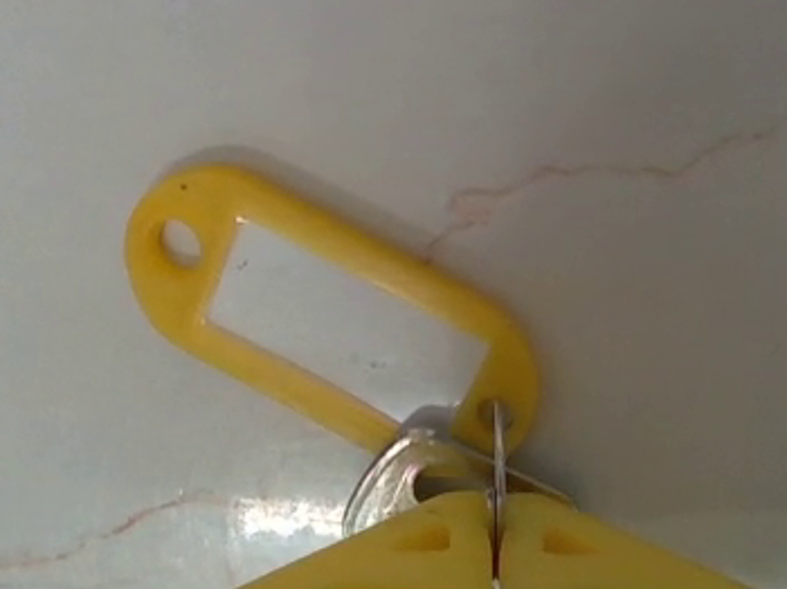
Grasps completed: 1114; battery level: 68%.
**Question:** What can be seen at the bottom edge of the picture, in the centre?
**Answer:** The tips of two yellow gripper fingers are visible there.

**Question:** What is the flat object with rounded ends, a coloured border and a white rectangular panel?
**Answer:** It is a yellow plastic key tag with a blank-looking label area.

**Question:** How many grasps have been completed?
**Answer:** 1114 grasps.

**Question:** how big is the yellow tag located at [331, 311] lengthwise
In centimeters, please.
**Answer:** 5

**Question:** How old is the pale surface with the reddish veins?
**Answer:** The age of the surface cannot be determined from the photograph.

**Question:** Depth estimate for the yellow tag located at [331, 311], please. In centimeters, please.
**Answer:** 10

